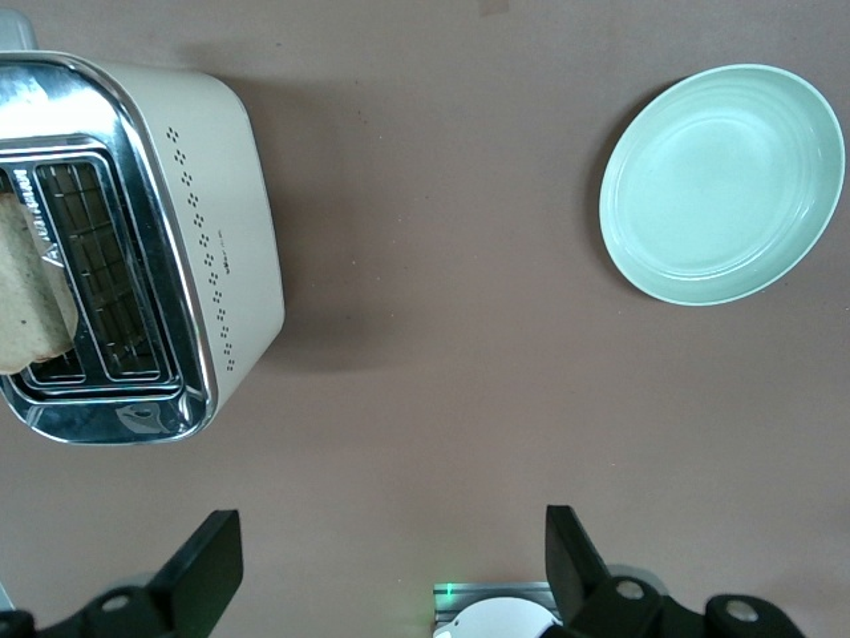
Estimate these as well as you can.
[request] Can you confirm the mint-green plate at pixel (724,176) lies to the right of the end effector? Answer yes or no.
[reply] Yes.
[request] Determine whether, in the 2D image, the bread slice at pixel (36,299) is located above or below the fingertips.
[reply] The bread slice at pixel (36,299) appears above the fingertips in the 2D image.
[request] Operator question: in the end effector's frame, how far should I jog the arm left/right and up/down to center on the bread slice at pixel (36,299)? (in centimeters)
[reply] To center the bread slice at pixel (36,299) on the tool axis, the gripper moves 23.9 cm left and 6.4 cm up.
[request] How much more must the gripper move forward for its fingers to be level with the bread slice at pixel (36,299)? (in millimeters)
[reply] Roughly 164 mm.
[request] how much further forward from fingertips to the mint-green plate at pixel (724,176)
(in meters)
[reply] 0.296 m ahead.
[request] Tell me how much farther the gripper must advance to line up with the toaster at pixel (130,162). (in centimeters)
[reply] 13.5 cm ahead.
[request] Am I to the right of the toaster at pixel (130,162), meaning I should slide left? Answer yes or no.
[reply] Yes.
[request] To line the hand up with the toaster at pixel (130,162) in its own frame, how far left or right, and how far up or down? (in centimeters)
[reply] To center the toaster at pixel (130,162) on the tool axis, the gripper moves 15.8 cm left and 14.2 cm up.
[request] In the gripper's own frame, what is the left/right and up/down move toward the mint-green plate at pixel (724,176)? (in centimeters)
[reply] Move the gripper 26.6 cm right and 16.6 cm up.
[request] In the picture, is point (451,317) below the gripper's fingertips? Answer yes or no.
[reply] No.
